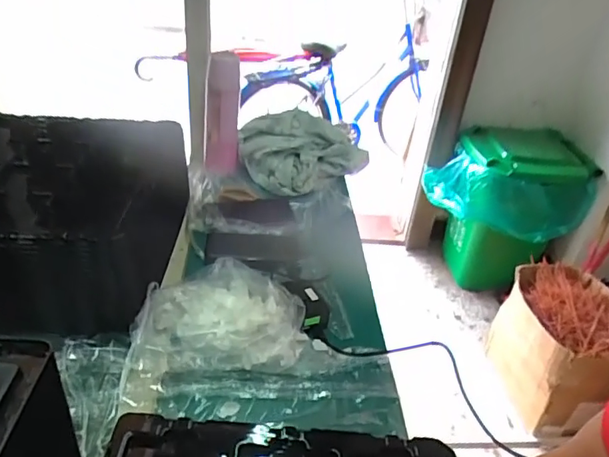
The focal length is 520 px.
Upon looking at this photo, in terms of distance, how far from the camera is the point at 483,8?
206.8 cm

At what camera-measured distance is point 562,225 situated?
72.77 inches

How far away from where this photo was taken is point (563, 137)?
2.072 m

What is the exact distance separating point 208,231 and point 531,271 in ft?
4.040

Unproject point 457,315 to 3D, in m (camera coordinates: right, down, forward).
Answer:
(0.586, 0.333, 2.004)

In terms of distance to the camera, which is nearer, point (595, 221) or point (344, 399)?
point (344, 399)

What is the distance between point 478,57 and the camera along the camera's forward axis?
2.162m

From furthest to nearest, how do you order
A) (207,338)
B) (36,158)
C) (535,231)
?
(535,231), (36,158), (207,338)

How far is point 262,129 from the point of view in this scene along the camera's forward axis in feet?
3.451

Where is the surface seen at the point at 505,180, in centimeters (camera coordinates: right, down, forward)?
(73.3, -17.4, 190.7)

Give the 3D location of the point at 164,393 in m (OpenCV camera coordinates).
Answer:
(-0.163, 0.193, 0.612)

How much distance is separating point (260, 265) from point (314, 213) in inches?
5.60

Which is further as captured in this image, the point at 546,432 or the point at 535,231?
the point at 535,231

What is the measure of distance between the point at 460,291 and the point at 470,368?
1.179 ft

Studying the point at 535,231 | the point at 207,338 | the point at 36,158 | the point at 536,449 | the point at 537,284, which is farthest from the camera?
the point at 535,231

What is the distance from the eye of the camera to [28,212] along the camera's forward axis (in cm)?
66.3

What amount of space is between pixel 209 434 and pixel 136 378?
6.60 inches

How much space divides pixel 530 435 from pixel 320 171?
1036 millimetres

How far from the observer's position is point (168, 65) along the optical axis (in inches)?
63.52

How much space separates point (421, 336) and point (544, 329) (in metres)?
0.606

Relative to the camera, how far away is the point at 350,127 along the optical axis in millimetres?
2913

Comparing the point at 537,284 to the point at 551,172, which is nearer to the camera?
the point at 537,284

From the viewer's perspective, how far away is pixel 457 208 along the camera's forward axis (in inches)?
77.79
